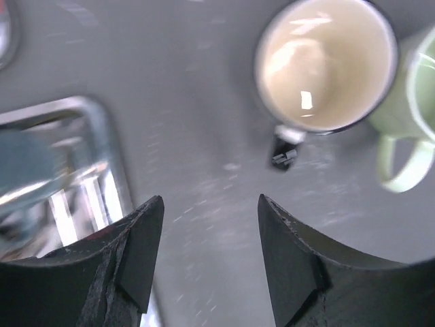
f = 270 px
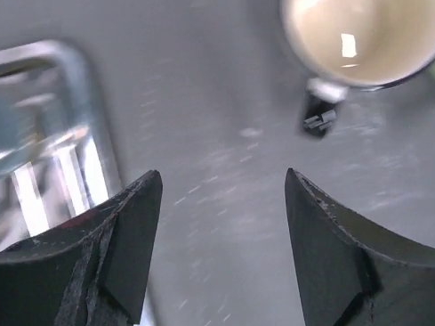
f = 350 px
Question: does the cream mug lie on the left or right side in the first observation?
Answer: right

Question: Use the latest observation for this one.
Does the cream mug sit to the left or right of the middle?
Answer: right

